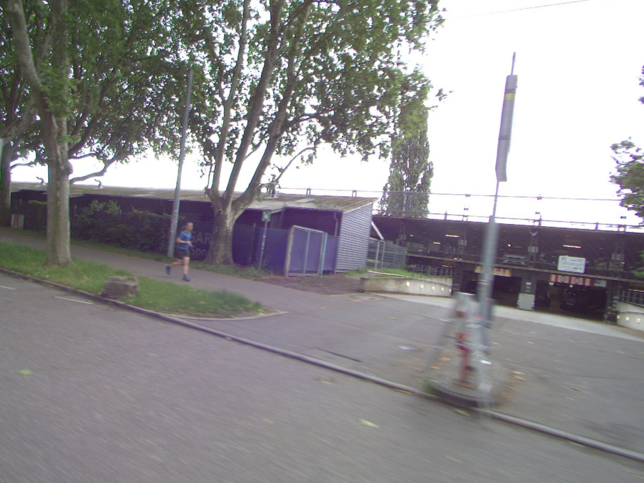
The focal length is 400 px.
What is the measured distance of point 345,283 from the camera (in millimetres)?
18162

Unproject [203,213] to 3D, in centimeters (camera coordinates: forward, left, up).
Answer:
(2690, 815, 186)

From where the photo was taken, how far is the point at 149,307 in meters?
8.01

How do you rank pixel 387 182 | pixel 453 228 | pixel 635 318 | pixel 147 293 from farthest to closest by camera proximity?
pixel 387 182 > pixel 453 228 > pixel 635 318 > pixel 147 293

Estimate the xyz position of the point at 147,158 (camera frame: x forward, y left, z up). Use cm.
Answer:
(3412, 1533, 698)

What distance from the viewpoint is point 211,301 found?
9.12 meters

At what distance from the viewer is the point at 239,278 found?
50.9ft

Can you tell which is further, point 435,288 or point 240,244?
point 435,288

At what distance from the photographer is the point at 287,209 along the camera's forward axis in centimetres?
2353

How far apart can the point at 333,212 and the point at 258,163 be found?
4853mm

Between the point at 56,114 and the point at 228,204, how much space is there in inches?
323

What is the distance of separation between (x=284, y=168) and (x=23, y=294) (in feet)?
54.2

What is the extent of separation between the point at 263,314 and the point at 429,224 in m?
29.7

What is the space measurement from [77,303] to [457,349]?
768 centimetres

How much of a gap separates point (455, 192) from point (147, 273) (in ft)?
85.2

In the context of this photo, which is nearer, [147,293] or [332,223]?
[147,293]

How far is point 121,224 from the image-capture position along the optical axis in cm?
2335

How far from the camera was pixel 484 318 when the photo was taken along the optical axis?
625 centimetres

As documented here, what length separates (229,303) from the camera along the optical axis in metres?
9.30

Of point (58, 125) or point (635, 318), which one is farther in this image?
point (635, 318)

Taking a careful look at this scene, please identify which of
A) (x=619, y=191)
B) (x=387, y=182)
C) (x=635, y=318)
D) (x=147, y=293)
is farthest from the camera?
(x=387, y=182)

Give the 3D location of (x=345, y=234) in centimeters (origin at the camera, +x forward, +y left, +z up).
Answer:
(2255, -132, 35)

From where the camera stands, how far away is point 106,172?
2713cm
